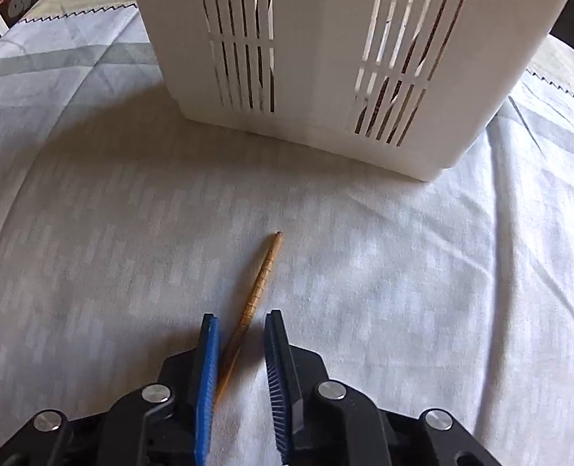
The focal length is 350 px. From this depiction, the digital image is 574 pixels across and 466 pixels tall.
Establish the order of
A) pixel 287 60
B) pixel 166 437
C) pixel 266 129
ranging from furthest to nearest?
1. pixel 266 129
2. pixel 287 60
3. pixel 166 437

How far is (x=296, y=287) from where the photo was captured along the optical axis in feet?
0.445

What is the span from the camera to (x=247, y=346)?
126 millimetres

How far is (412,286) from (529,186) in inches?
3.95

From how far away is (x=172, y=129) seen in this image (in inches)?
6.39

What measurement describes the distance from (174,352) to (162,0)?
0.424 feet

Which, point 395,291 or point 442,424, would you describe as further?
point 395,291

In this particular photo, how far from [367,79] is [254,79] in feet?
0.141

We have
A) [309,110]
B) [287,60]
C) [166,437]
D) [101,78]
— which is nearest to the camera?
[166,437]

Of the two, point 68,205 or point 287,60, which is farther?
point 68,205

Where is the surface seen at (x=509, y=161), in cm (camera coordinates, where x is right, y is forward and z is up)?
(12.7, 16.7, 4.0)

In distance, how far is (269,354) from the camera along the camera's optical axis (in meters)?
0.107

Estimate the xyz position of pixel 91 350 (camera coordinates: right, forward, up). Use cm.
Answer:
(-7.8, 12.1, -4.8)

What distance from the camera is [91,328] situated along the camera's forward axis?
124mm

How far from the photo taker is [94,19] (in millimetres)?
207

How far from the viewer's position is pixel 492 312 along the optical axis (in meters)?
0.135

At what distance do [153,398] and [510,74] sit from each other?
0.135 metres

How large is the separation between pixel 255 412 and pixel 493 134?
18.8cm

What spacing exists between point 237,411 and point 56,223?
0.387 feet

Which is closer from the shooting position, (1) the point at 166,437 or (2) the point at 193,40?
(1) the point at 166,437

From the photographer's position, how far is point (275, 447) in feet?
0.367

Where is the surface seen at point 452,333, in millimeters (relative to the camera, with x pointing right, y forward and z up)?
(70, 131, -40)

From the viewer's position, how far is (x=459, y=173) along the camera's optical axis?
6.31 inches
